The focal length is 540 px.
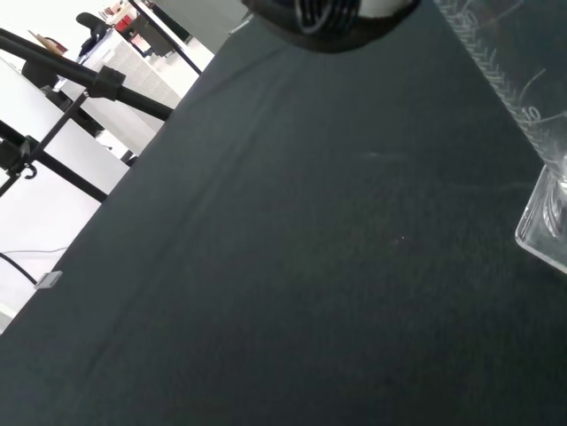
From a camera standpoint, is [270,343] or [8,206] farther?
[8,206]

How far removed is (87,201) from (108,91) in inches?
76.45

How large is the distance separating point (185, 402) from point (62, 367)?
159mm

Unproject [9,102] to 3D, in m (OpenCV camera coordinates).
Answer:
(-1.169, -0.471, 2.310)

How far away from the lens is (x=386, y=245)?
8.62 inches

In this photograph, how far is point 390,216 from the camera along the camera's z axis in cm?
23.0

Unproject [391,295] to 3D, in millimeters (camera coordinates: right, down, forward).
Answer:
(39, 30, 199)

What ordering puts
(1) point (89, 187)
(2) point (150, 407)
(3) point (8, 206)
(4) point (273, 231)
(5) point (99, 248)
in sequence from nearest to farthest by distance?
(2) point (150, 407)
(4) point (273, 231)
(5) point (99, 248)
(1) point (89, 187)
(3) point (8, 206)

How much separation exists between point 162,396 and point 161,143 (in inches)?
15.11

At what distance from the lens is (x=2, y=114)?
226.2 cm

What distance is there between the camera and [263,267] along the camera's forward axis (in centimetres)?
27.3

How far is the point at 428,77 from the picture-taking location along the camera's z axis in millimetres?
289

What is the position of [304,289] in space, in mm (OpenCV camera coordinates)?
(8, 33, 236)

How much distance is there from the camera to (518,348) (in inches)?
5.96

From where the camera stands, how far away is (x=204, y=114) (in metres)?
0.55

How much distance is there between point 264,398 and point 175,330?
97mm

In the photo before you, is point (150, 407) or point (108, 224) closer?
point (150, 407)

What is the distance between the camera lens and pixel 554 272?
0.16 m

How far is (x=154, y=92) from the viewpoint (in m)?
2.75

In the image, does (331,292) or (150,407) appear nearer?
(331,292)

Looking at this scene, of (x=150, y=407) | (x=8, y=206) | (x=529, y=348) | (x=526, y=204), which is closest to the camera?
(x=529, y=348)

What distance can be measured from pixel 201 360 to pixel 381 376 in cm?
10.6

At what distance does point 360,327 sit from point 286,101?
9.93 inches
